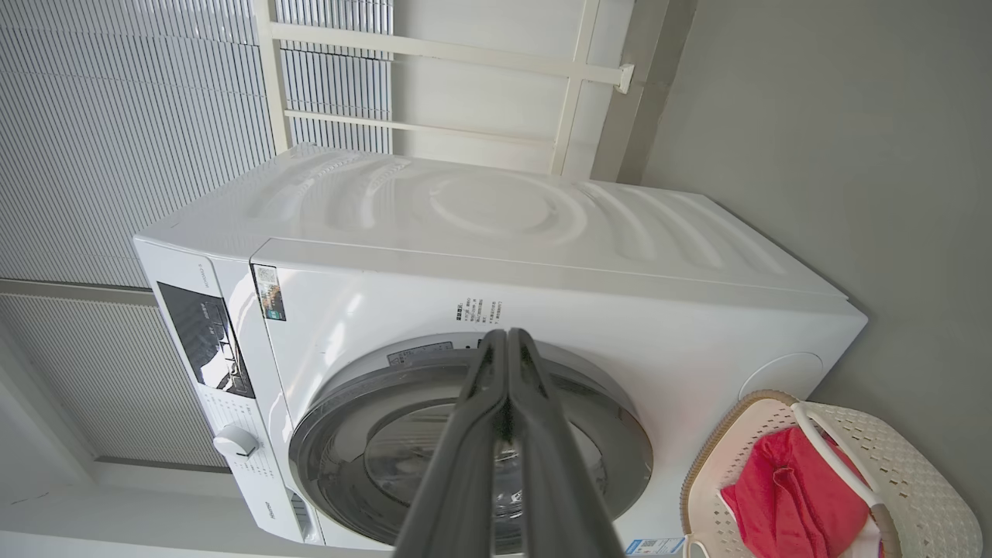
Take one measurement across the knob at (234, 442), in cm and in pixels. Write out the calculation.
Real span ≈ 5.3 cm
Opposite edges: (219, 431), (250, 454)
Span in pixels = sqrt((250 - 219)^2 + (454 - 431)^2) = 39 px
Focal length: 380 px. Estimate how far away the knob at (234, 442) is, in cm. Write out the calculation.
Depth = focal length * real span / span in pixels = 380 * 5.3 / 39 = 51.6 cm
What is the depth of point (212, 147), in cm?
121.3
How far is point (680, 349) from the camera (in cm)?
45.2
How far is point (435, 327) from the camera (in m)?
0.432
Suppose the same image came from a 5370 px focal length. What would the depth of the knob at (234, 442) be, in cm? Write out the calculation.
Depth = focal length * real span / span in pixels = 5370 * 5.3 / 39 = 729.8 cm
